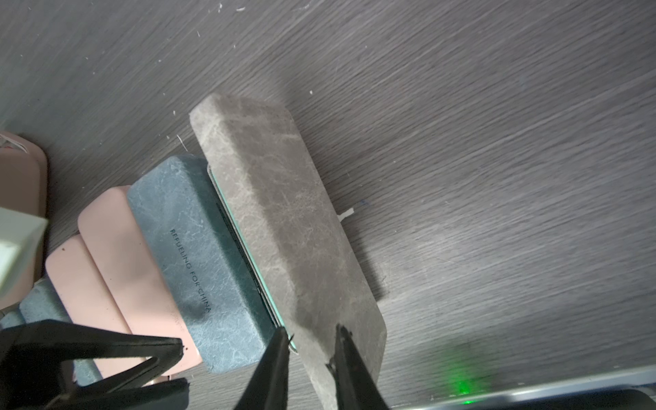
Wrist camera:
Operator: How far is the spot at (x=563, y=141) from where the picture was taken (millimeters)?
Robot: 132 millimeters.
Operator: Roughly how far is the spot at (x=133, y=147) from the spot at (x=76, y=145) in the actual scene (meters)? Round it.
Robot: 0.08 meters.
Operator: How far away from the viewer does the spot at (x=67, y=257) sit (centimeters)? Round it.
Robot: 22 centimeters.
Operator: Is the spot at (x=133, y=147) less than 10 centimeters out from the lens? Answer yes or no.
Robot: No.
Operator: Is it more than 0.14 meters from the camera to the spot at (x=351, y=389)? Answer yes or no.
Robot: No.
